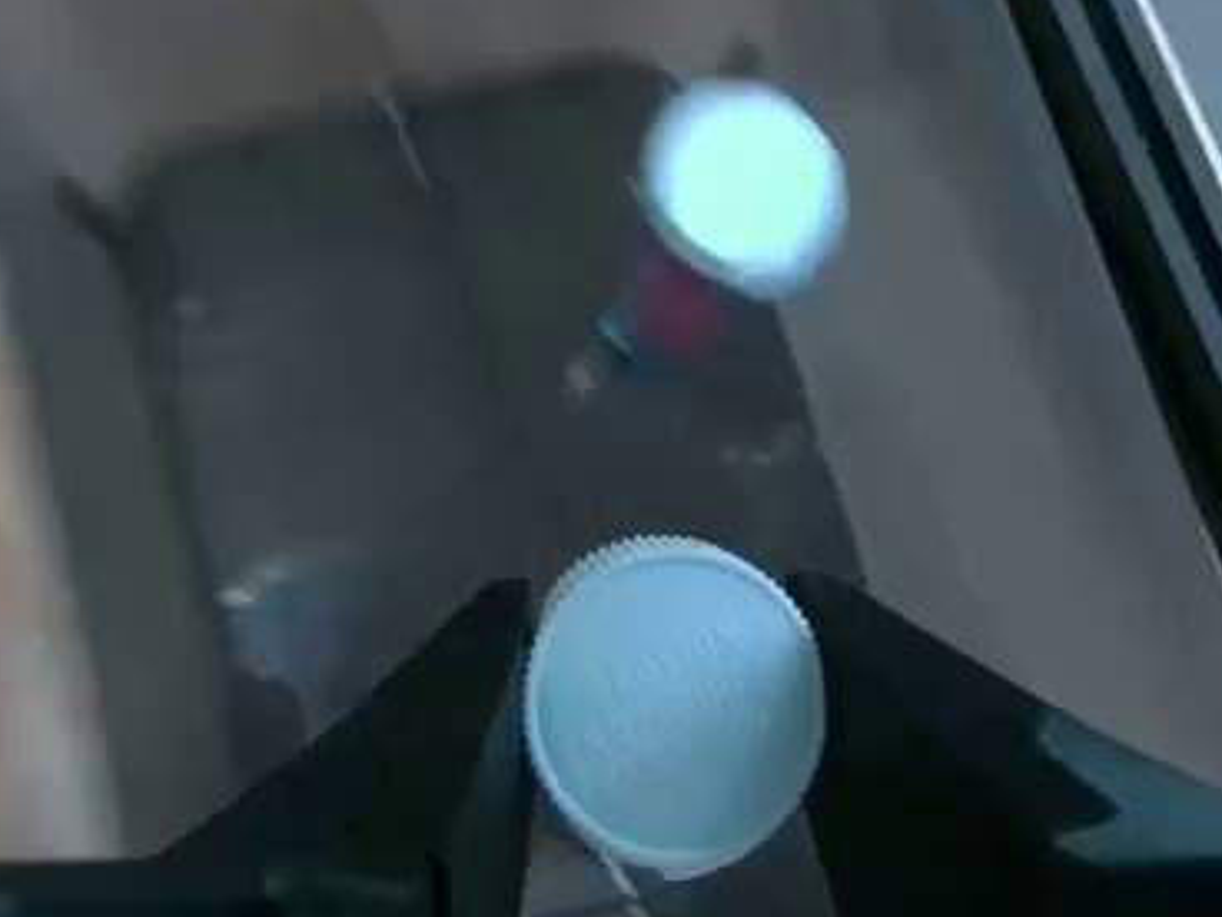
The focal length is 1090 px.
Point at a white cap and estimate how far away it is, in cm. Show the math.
Location: (675, 722)
Opposite edges: (674, 539), (674, 875)
Apparent size = 875 - 539 = 336 px
Real size ≈ 2.7 cm
Distance from the camera = focal length × real size / apparent size = 1090 × 2.7 / 336 = 8.8 cm
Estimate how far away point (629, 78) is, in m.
0.223
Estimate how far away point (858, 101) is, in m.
0.230
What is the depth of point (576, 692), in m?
0.086
